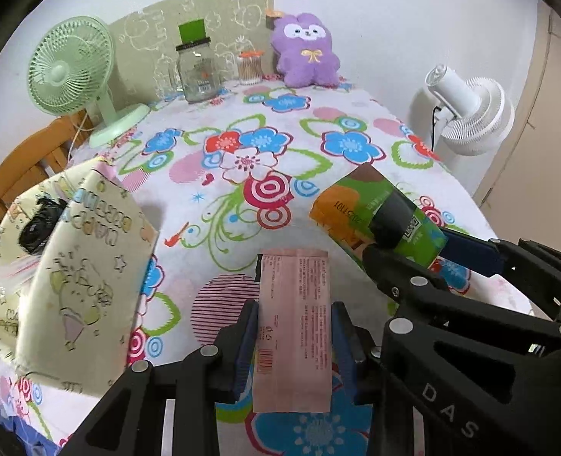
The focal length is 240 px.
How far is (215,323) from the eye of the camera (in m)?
0.15

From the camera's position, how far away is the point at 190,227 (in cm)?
21.1

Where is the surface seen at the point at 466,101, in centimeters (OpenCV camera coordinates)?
(49.7, -36.1, 42.2)

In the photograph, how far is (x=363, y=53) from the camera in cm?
49.7

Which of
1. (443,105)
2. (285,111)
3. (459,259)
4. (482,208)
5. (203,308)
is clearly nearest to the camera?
(459,259)

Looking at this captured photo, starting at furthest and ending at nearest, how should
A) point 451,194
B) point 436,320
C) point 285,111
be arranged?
point 285,111 > point 451,194 > point 436,320

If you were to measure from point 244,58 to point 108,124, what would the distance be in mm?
348

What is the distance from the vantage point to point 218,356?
0.228 ft

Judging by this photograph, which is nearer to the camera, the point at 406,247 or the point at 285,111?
the point at 406,247

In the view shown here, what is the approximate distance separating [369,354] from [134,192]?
30.1 cm

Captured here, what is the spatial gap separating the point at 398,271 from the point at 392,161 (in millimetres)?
209

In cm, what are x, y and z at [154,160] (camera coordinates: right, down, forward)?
(-18.3, -10.0, 29.7)

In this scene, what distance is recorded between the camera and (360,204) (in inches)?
4.56

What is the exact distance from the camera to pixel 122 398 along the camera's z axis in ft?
0.15

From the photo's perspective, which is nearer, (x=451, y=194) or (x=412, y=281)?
(x=412, y=281)

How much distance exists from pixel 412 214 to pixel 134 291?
204mm

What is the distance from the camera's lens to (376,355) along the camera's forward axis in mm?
66

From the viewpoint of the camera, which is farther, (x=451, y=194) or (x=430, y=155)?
(x=430, y=155)

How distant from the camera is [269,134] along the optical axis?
0.30 m

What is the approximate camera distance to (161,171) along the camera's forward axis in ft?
0.90

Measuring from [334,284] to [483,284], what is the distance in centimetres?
14.2

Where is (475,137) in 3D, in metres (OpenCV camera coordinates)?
(0.506, -0.254, 0.424)
